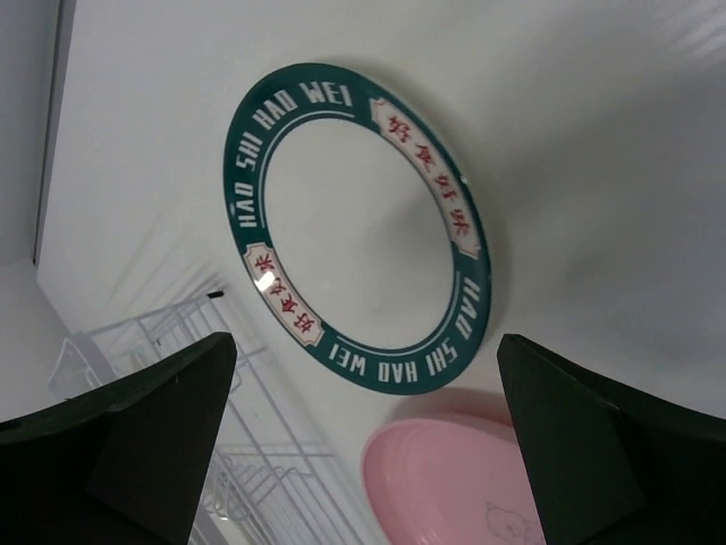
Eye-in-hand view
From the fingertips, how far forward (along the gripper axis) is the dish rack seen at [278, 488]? 6.8 cm.
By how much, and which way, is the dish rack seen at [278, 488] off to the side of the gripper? Left: 10.1 cm.
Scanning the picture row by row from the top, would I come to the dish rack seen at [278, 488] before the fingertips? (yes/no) No.
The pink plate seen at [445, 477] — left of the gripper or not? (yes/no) No.
